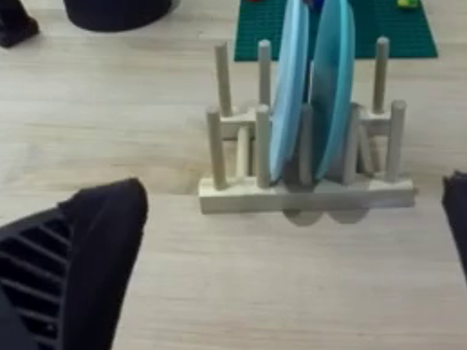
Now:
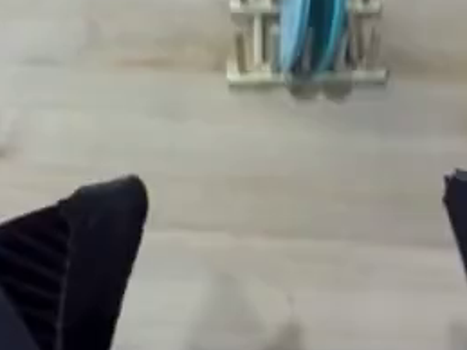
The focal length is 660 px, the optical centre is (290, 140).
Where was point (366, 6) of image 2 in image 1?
[379, 114]
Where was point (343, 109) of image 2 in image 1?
[356, 230]
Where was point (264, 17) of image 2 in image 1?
[251, 128]
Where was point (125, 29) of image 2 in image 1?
[75, 151]
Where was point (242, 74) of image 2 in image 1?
[220, 189]
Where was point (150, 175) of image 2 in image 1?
hidden
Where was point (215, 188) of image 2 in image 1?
[173, 338]
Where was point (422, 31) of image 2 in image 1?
[452, 145]
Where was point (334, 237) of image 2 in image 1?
out of view
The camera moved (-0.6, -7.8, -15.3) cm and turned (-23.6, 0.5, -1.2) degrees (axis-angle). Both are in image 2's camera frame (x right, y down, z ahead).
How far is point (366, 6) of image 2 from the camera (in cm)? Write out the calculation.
Same point in image 1: (379, 114)
Lens distortion: small
Without the rotation = (379, 114) rotated by (23.6, -0.5, 1.2) degrees = (386, -177)
Shift in y = -177 - 6 = -183 px
Pixels from centre = -177 - 140 = -317 px
Depth = (focal length · move down - pixels from centre · move ahead) / shift = (660 · (-7.8) - (-317) · (-15.3)) / (-183) = (-5148 - 4850.1) / (-183) = -9998.1 / (-183) = 54.6 cm
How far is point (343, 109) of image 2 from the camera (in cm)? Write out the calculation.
Same point in image 1: (356, 230)
Lens distortion: small
Without the rotation = (356, 230) rotated by (23.6, -0.5, 1.2) degrees = (353, -46)
Shift in y = -46 - 109 = -155 px
Pixels from centre = -46 - 140 = -186 px
Depth = (focal length · move down - pixels from centre · move ahead) / shift = (660 · (-7.8) - (-186) · (-15.3)) / (-155) = (-5148 - 2845.8) / (-155) = -7993.8 / (-155) = 51.6 cm
